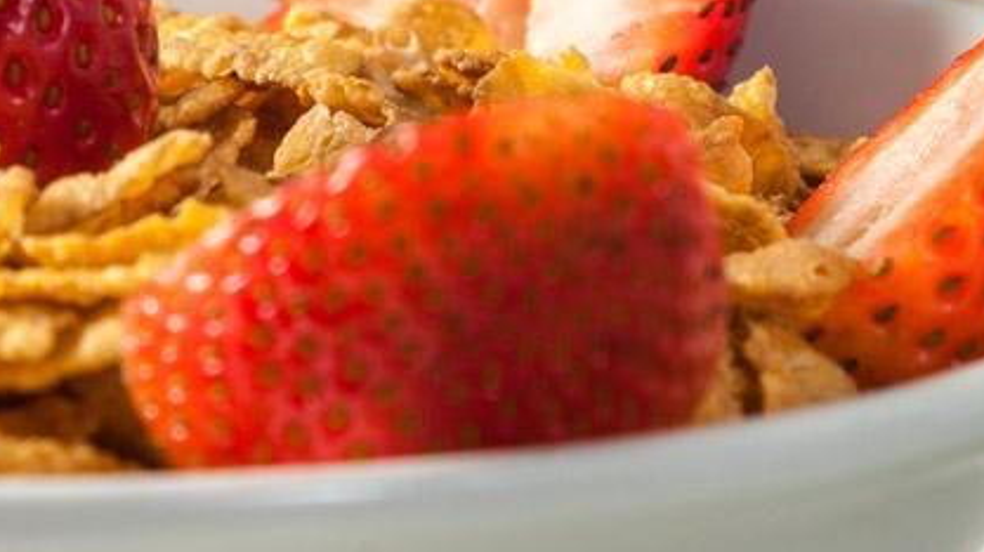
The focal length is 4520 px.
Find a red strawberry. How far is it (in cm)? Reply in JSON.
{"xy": [444, 296], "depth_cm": 29.0}
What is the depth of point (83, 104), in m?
0.325
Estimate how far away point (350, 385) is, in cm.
28.9
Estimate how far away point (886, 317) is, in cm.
31.7
